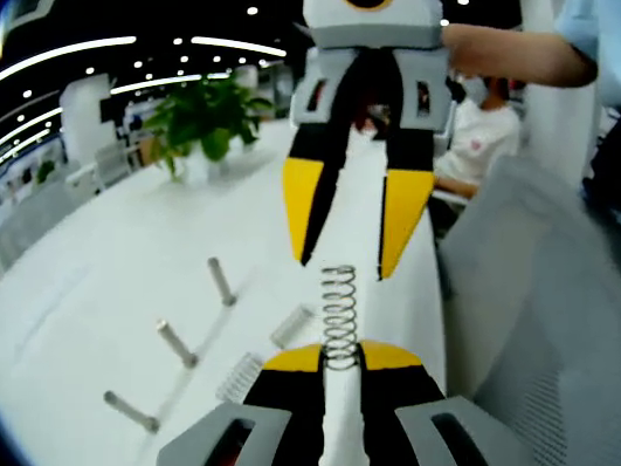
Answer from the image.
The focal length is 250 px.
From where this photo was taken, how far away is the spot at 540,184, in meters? 0.156 m
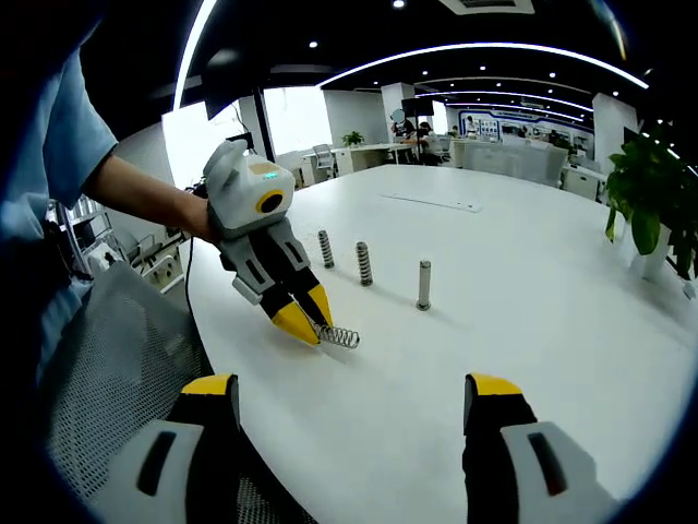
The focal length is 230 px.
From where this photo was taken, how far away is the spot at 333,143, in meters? 4.901 m
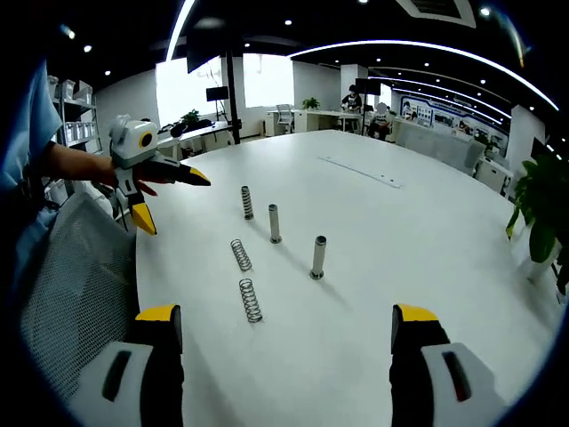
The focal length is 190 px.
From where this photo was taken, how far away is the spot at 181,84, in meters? 2.902 m
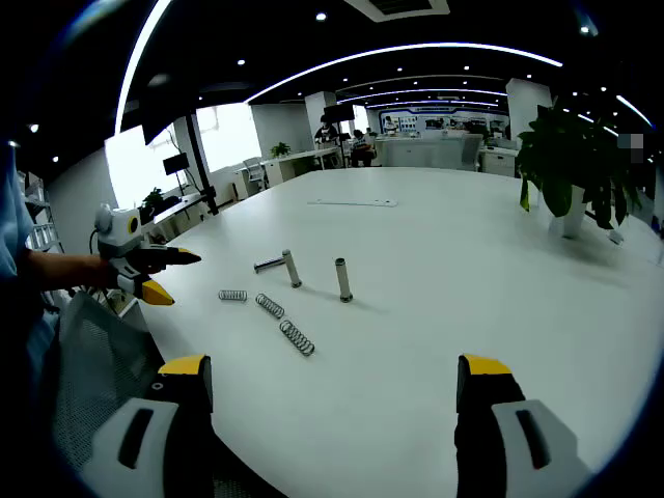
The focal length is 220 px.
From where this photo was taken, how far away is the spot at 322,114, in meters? 4.971 m
